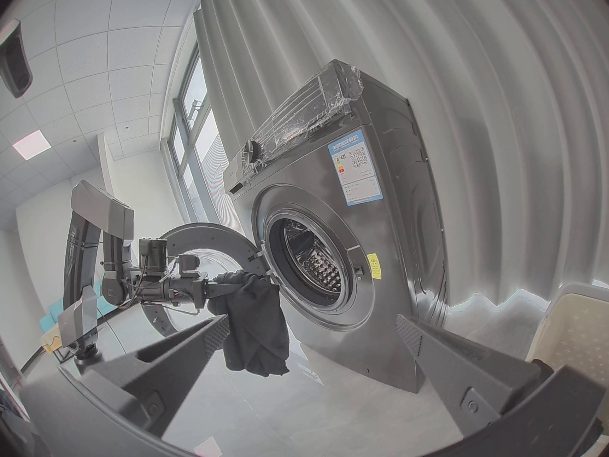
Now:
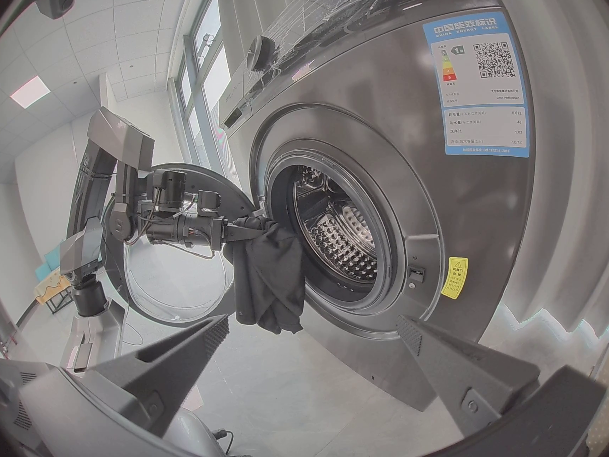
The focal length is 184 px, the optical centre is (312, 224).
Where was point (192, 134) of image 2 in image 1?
[186, 189]
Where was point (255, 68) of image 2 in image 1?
[250, 161]
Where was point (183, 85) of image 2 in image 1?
[175, 144]
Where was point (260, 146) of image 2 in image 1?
[258, 207]
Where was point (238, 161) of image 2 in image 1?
[241, 216]
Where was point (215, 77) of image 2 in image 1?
[204, 135]
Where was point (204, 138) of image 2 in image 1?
[198, 191]
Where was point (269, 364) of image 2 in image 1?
[282, 379]
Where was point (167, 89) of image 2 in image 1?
[160, 148]
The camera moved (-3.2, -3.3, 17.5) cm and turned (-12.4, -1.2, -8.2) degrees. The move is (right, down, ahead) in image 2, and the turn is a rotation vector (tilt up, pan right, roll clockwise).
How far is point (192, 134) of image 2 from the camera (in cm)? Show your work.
Match in image 1: (186, 189)
Lens distortion: too large to triangulate
Depth: about 291.5 cm
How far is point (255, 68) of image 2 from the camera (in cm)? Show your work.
Match in image 1: (250, 161)
Lens distortion: too large to triangulate
Depth: about 22.0 cm
